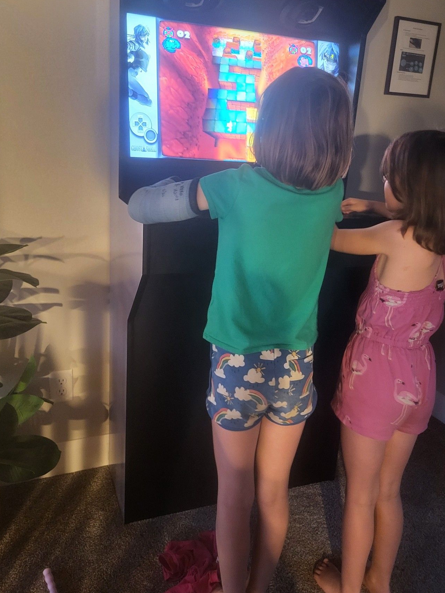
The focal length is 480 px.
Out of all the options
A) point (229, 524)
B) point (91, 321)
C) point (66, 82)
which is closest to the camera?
point (229, 524)

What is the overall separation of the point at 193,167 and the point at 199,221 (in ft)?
0.86

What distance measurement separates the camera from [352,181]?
2.07m

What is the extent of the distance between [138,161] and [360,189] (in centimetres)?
113

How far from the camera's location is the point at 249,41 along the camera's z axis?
4.71 ft

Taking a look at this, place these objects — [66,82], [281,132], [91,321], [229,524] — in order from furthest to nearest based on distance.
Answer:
[91,321], [66,82], [229,524], [281,132]

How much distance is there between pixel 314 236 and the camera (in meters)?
1.04

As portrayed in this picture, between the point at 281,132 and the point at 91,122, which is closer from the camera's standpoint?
the point at 281,132

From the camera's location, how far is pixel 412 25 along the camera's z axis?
1.94m

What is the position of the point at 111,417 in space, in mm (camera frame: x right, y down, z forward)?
(-438, 475, 1907)

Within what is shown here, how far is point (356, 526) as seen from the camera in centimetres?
135

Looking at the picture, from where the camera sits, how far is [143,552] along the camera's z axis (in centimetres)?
158

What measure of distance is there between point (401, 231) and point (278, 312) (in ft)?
1.20

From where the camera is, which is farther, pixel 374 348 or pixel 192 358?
pixel 192 358

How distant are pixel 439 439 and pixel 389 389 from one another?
1337mm

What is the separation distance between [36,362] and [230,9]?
135 centimetres

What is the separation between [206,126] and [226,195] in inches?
21.4

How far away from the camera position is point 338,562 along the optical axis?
160 cm

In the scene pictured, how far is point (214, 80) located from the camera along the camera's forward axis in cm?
141

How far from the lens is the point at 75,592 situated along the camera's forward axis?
1439mm

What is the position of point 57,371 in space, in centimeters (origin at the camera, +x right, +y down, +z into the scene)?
(-62, 28, 181)

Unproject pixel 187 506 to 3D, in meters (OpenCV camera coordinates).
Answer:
(-0.13, 0.76, 1.76)
